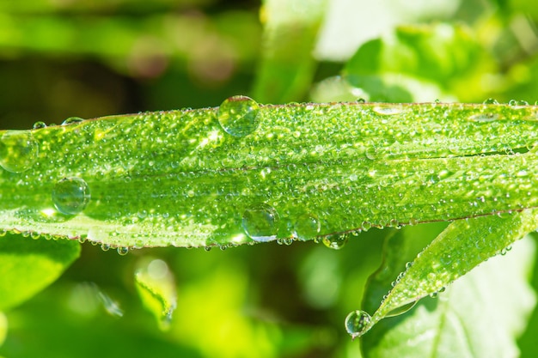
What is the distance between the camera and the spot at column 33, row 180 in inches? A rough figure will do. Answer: 3 inches
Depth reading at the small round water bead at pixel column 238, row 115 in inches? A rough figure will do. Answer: 3 inches
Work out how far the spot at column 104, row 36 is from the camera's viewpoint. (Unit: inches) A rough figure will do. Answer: 4 inches
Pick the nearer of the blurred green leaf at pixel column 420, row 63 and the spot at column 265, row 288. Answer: the blurred green leaf at pixel column 420, row 63
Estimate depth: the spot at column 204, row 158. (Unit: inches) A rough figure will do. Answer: 3 inches
